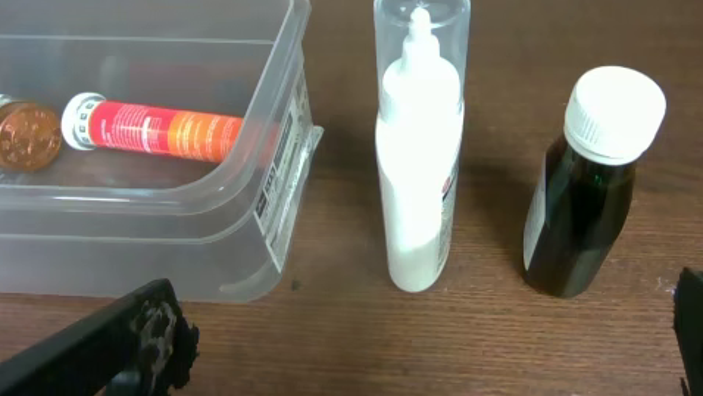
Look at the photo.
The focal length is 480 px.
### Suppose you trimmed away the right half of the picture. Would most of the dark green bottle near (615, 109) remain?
No

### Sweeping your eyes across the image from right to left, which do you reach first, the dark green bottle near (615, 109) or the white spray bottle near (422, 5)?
The dark green bottle

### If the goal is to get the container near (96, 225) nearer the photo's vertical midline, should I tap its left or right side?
Left

